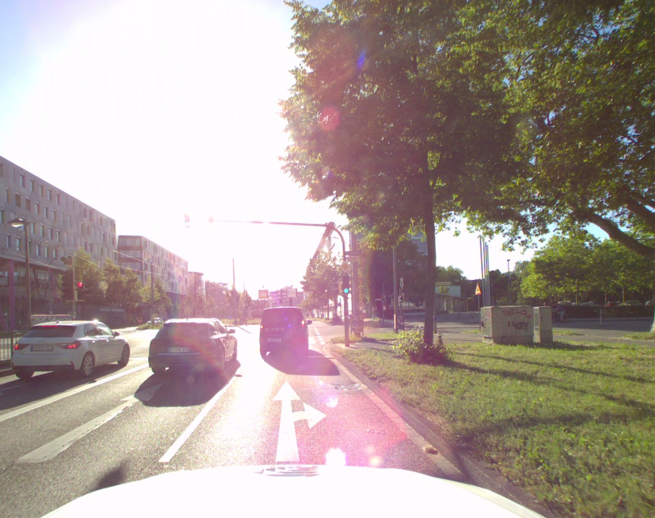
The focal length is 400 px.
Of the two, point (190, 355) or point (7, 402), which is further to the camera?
point (190, 355)

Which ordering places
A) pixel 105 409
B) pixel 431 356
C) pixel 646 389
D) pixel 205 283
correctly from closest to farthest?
pixel 105 409 → pixel 646 389 → pixel 431 356 → pixel 205 283

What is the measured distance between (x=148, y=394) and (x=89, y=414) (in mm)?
1597

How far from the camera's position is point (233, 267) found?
54249mm

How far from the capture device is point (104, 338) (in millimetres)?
10299

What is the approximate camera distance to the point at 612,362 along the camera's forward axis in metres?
9.76

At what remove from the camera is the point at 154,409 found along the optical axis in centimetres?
599

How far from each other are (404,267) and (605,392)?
62047mm

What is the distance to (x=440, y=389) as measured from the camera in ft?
22.1

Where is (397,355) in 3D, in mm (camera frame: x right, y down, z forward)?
(2091, 2959, 12442)

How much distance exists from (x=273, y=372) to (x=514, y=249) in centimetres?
2227

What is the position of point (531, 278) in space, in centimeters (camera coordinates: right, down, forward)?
(3551, 388, 7655)

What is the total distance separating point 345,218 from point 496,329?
7.05m

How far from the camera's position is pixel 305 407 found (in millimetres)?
6316

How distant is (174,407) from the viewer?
20.4 ft

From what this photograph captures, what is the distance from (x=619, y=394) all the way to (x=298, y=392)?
5118 millimetres

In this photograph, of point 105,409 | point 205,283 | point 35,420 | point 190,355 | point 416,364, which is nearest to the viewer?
point 35,420

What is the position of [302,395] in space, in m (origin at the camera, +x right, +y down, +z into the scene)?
(-0.48, 2.48, 7.21)

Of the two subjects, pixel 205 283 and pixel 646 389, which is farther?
pixel 205 283

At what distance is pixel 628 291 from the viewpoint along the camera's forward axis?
72.2 metres

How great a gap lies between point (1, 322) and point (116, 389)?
68845 mm

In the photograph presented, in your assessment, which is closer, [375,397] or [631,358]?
[375,397]

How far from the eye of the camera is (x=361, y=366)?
989 centimetres
